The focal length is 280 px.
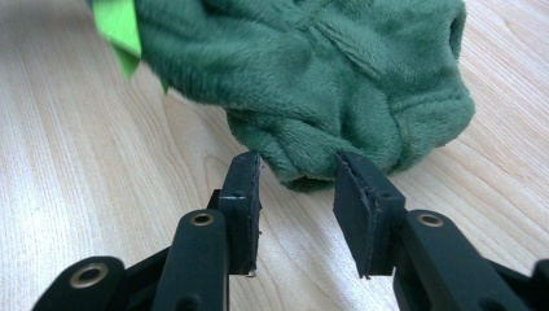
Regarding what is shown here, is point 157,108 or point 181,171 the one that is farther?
point 157,108

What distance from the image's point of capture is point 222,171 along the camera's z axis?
160 mm

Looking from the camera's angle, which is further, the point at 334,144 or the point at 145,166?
the point at 145,166

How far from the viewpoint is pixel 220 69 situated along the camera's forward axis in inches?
4.10

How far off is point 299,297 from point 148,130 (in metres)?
0.129

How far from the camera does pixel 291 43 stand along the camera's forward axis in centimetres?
10.9

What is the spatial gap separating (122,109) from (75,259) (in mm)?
92

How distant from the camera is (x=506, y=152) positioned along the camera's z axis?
15.8 cm

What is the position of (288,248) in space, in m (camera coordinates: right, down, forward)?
(0.007, 0.046, 0.140)

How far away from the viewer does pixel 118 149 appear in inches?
6.64

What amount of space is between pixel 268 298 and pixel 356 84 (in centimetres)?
10.3

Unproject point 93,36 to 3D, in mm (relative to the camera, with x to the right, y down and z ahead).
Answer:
(-137, -90, 212)

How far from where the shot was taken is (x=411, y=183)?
152 millimetres

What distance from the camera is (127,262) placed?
140 millimetres

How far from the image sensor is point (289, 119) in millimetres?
111

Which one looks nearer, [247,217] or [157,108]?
[247,217]

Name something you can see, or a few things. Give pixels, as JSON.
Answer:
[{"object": "bright tag", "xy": [121, 29]}]

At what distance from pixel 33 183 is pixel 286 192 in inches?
5.78
